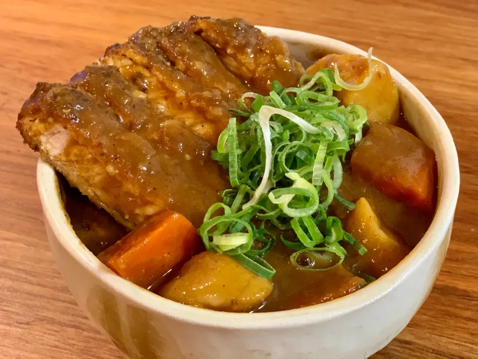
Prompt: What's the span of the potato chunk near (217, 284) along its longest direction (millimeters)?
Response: 34

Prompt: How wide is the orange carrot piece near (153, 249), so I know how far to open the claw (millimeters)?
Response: 19

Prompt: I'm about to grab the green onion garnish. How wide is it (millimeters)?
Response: 54

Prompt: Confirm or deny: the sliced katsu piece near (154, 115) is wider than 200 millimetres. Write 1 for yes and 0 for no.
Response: 0

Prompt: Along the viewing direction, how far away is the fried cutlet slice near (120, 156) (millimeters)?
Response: 255

